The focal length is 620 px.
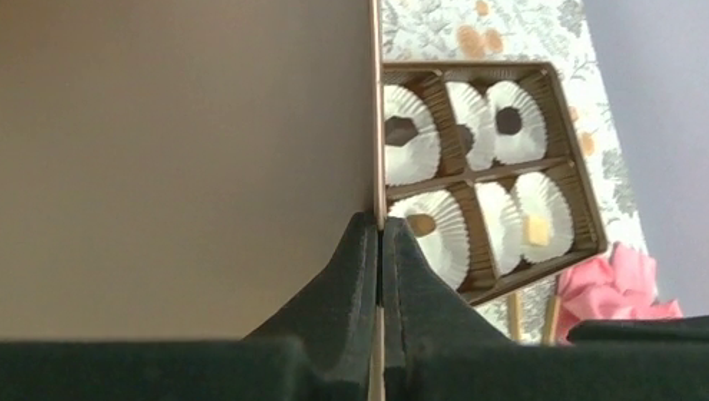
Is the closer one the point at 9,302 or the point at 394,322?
the point at 394,322

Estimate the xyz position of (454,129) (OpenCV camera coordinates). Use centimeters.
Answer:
(8.8, -6.2, 53.3)

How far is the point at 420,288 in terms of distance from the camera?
97 mm

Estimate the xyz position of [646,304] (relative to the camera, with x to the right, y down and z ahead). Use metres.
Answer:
(0.331, 0.117, 0.685)

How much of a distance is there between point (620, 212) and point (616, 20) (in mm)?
277

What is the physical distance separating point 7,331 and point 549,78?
21.42 inches

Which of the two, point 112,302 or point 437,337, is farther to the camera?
point 112,302

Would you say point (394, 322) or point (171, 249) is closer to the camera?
point (394, 322)

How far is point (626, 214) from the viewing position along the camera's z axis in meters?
0.735

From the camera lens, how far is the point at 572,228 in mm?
611

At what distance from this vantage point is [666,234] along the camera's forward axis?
2.592ft

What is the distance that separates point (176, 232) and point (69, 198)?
35mm

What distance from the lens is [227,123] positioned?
174 mm

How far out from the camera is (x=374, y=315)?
0.300 feet

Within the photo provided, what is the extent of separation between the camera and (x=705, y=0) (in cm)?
71.6

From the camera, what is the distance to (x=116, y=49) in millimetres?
174

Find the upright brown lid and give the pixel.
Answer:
(70, 59)

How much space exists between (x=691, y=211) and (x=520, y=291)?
0.328m
